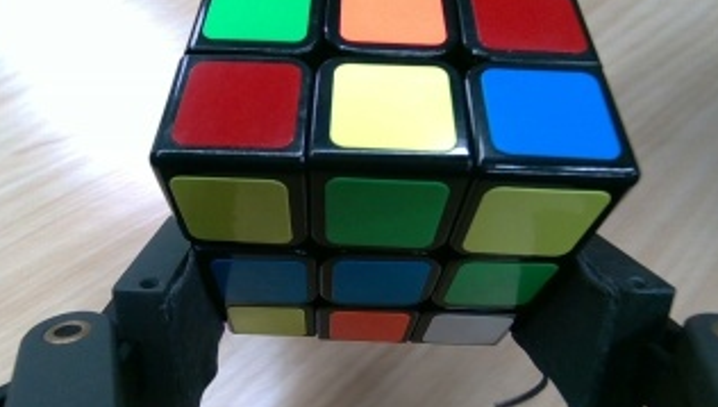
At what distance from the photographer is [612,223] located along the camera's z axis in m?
0.171

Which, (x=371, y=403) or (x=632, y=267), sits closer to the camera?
(x=632, y=267)

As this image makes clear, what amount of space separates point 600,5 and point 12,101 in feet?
0.931

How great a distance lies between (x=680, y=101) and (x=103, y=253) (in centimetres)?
22.7

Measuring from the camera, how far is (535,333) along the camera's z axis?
3.55 inches

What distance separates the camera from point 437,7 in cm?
7.4

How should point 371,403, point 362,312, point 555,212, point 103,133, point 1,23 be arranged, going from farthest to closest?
1. point 1,23
2. point 103,133
3. point 371,403
4. point 362,312
5. point 555,212

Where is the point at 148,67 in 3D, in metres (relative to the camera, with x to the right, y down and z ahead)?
(-0.101, -0.066, 0.233)

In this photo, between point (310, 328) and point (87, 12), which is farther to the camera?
point (87, 12)

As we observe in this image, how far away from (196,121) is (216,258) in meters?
0.024

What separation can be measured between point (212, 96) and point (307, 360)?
99mm

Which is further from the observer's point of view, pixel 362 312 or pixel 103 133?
pixel 103 133

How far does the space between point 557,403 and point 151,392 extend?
0.108 meters

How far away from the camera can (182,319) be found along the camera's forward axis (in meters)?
0.071

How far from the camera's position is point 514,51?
6.9 cm

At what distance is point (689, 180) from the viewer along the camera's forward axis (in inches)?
7.18

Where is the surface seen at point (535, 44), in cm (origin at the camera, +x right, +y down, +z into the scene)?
(2.4, -2.2, 7.1)

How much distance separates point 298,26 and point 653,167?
0.536 feet

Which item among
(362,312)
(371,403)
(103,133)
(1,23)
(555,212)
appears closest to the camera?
(555,212)

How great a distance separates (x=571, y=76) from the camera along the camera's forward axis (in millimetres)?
68

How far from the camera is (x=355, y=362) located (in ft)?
0.460

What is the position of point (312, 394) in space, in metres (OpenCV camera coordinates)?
(-0.013, 0.053, 0.134)

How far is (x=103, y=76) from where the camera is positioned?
0.752 feet
